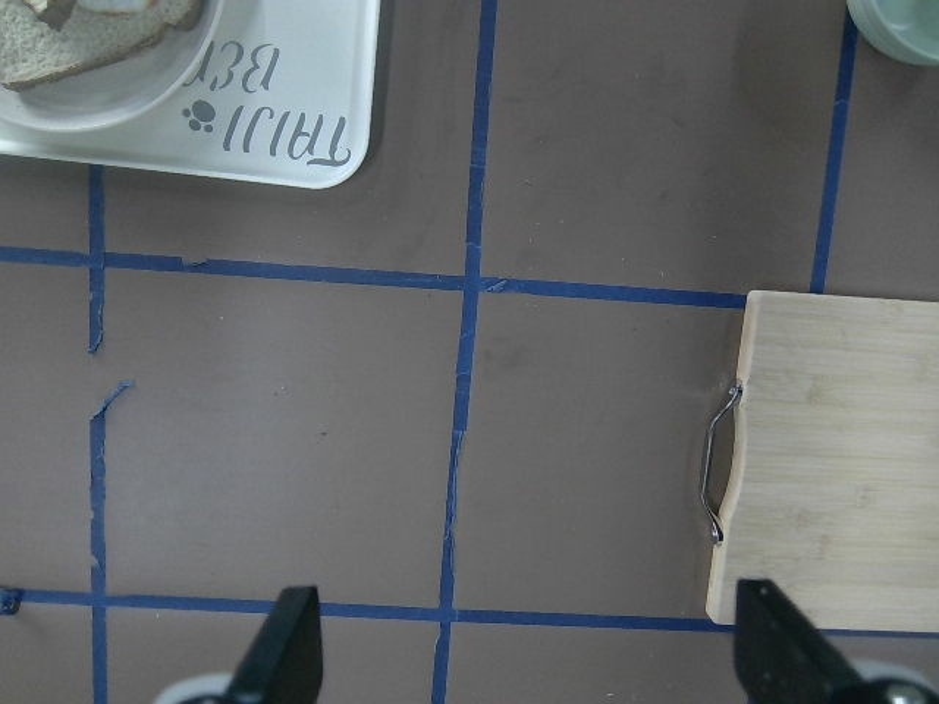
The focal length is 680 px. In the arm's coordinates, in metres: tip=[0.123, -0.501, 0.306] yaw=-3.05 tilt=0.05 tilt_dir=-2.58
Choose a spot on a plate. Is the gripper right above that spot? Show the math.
Plate: pixel (106, 96)
Going straight down, the gripper lands at: (471, 396)
Error right in the image: about -0.227 m
Error up in the image: about 0.201 m
Image right, in the arm's axes = (cos(yaw), sin(yaw)) = (cos(-3.05), sin(-3.05)) = (-0.996, -0.091)
Image up, in the arm's axes = (-sin(yaw), cos(yaw)) = (0.091, -0.996)
Move = error right * image right + error up * image up = -0.227 * (-0.996, -0.091) + 0.201 * (0.091, -0.996) = (0.244, -0.180) m
New position = tip + move = (0.123, -0.501) + (0.244, -0.180) = (0.367, -0.681) m
Length of the move = sqrt(0.244^2 + (-0.180)^2) = 0.303 m
Lined up (within 0.02 m)? 0.303 >= 0.02, so no
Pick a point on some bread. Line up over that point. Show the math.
Bread: pixel (37, 55)
Going straight down, the gripper lands at: (471, 396)
Error right in the image: about -0.256 m
Error up in the image: about 0.219 m
Image right, in the arm's axes = (cos(yaw), sin(yaw)) = (cos(-3.05), sin(-3.05)) = (-0.996, -0.091)
Image up, in the arm's axes = (-sin(yaw), cos(yaw)) = (0.091, -0.996)
Move = error right * image right + error up * image up = -0.256 * (-0.996, -0.091) + 0.219 * (0.091, -0.996) = (0.275, -0.195) m
New position = tip + move = (0.123, -0.501) + (0.275, -0.195) = (0.398, -0.696) m
Length of the move = sqrt(0.275^2 + (-0.195)^2) = 0.337 m
Lined up to begin with (within 0.02 m)? 0.337 >= 0.02, so no
